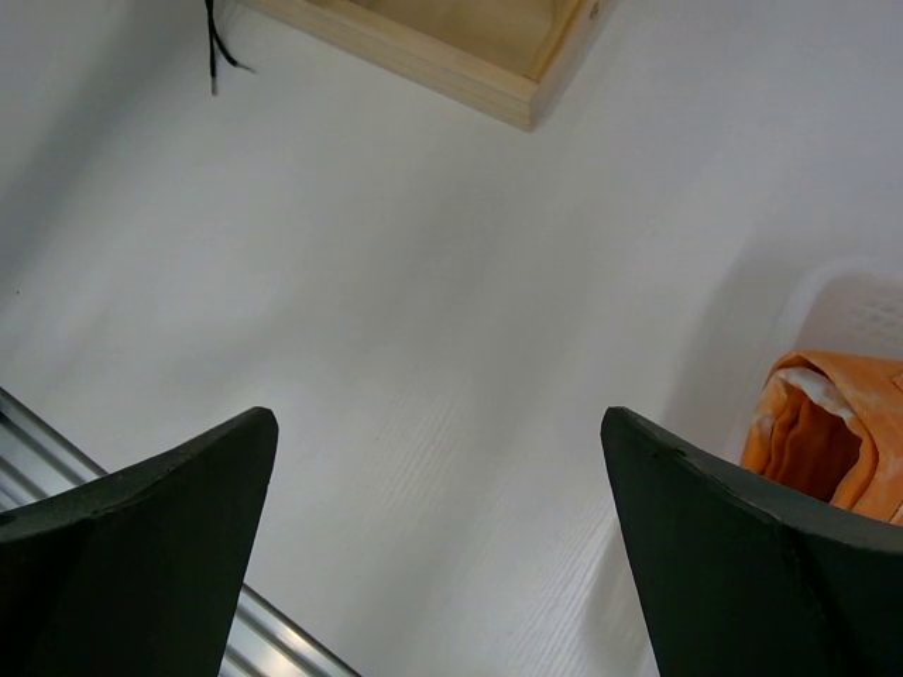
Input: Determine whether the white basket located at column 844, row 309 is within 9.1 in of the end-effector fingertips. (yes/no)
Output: no
